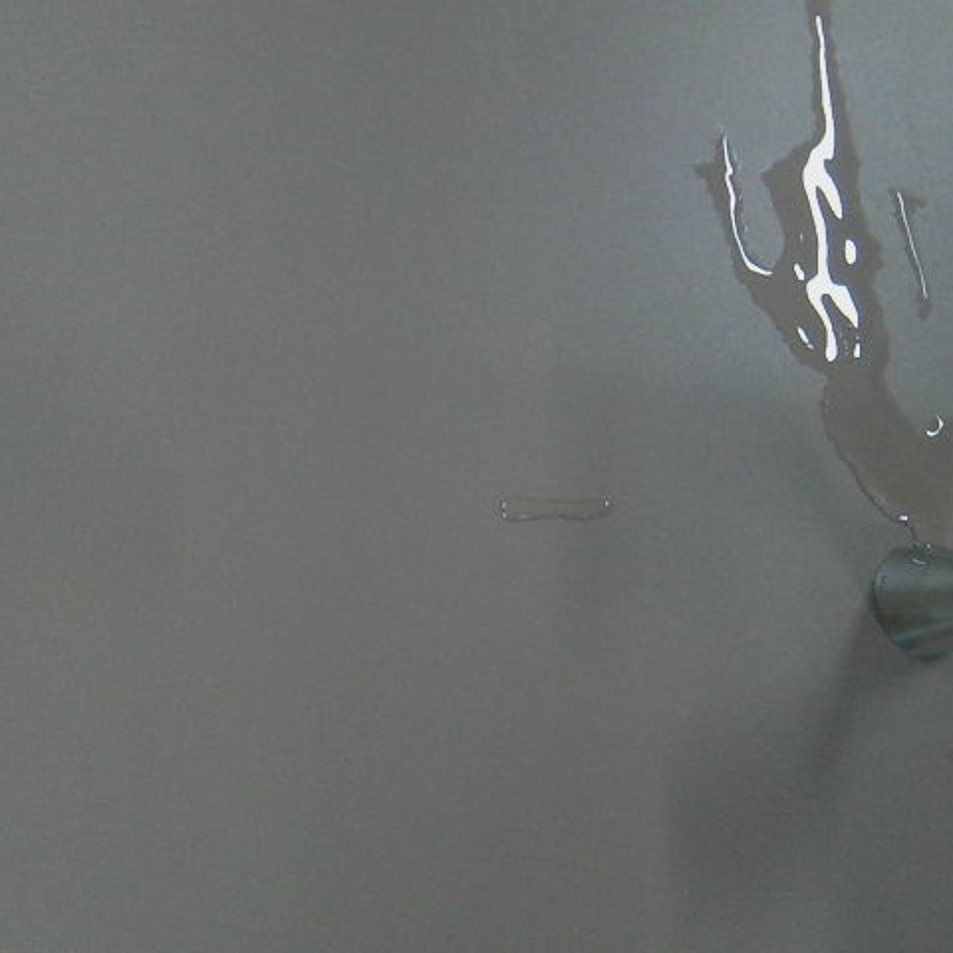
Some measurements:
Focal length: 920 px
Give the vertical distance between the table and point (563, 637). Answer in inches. 0.0 in.
